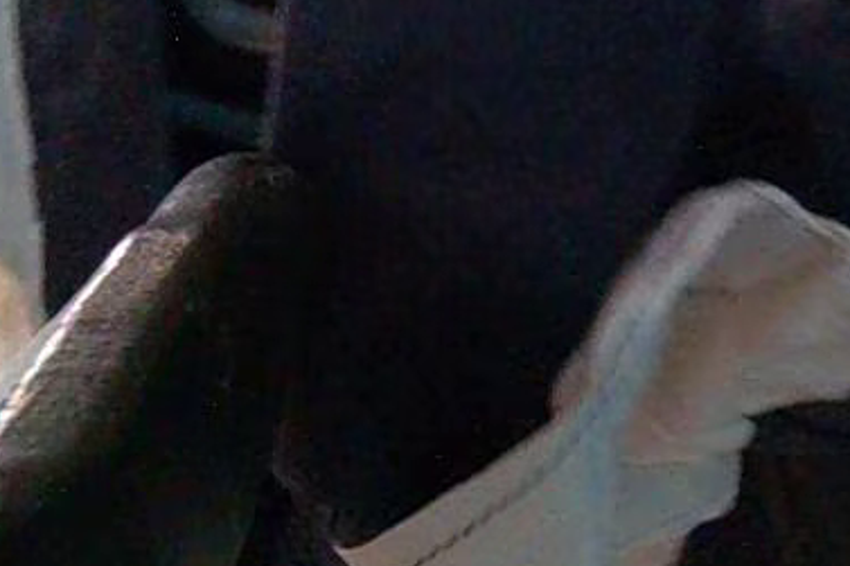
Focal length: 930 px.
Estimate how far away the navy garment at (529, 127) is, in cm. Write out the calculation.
Actual size ≈ 4.6 cm
Edge pixels: (280, 77), (682, 159)
Size in the image = √((682 − 280)² + (159 − 77)²) = 410 px
Distance = focal length × actual size ÷ size in the image = 930 × 4.6 ÷ 410 = 10.4 cm
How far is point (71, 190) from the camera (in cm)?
11.5
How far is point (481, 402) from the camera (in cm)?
10.2
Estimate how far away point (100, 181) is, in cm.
11.3
